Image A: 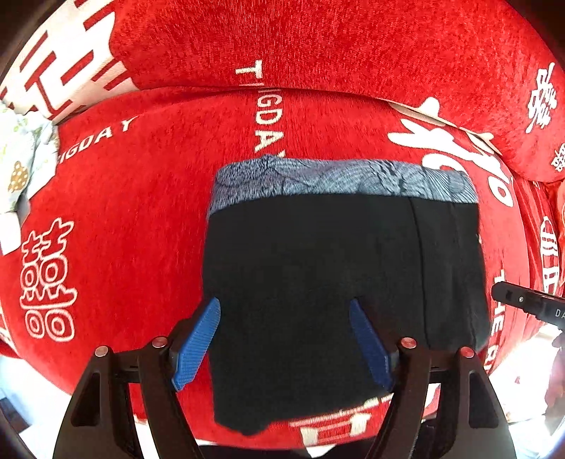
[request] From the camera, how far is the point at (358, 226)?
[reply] 14.6 centimeters.
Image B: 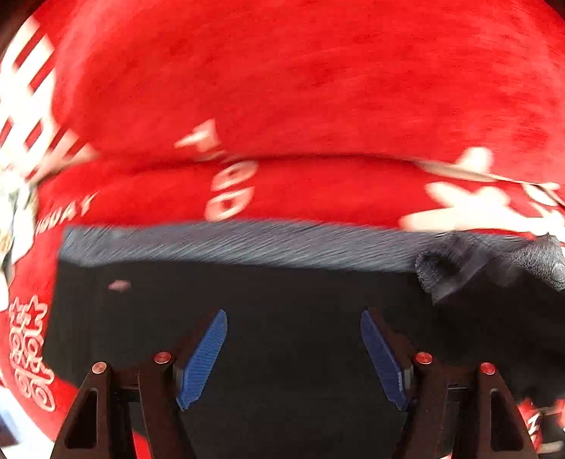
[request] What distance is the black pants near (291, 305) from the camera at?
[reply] 15.7 centimeters.
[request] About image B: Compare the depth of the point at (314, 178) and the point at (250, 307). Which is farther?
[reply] The point at (314, 178).
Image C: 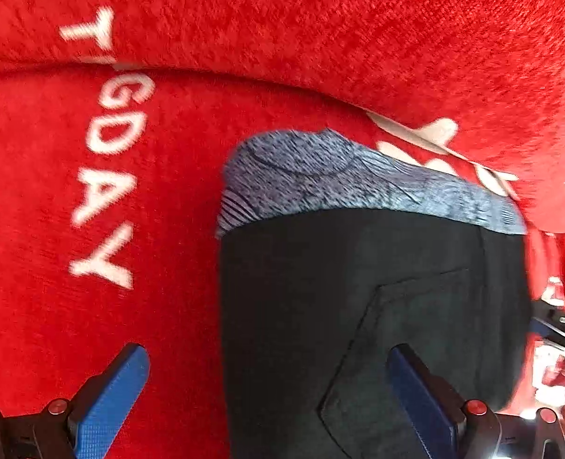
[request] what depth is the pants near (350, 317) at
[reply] 11.1 centimeters.
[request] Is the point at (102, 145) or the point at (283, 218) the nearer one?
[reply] The point at (283, 218).
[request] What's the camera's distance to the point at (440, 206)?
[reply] 14.1 centimeters.
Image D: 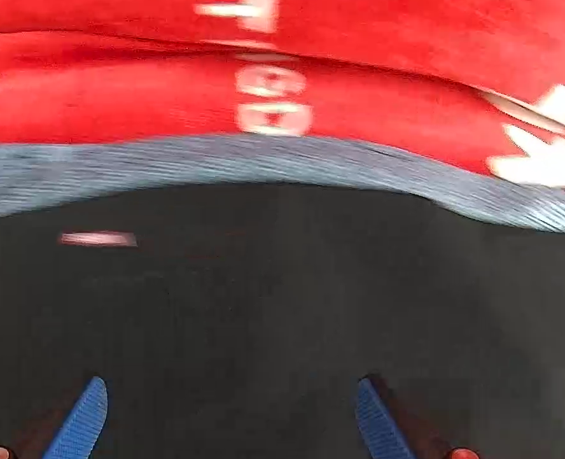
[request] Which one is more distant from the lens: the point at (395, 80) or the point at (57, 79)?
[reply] The point at (395, 80).
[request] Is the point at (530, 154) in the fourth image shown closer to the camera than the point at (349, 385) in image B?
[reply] Nope.
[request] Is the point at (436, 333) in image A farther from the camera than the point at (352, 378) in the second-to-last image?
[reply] Yep.
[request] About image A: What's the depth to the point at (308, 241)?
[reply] 14.1 centimeters.
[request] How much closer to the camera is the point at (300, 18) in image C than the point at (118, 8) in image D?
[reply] 2.9 centimeters.
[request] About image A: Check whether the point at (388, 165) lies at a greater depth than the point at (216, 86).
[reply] Nope.
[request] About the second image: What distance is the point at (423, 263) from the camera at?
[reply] 15.7 centimeters.
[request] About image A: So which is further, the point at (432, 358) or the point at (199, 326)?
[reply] The point at (199, 326).
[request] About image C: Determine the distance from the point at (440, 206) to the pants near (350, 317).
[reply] 8.3 centimeters.
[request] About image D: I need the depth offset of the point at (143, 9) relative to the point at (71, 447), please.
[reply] 7.3 centimeters.
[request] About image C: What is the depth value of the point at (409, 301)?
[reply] 12.7 centimeters.
